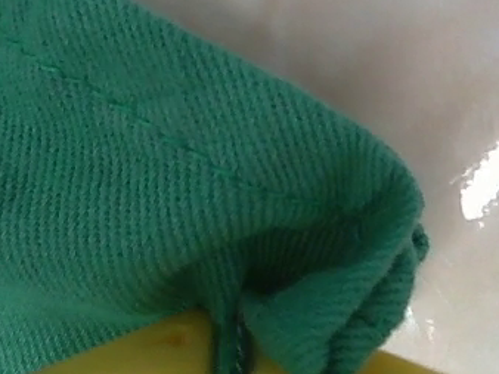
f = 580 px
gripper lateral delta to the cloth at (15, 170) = Left 3.4 cm.
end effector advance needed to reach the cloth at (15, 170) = 1.0 cm.
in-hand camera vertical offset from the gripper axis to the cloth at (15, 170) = Up 2.5 cm.
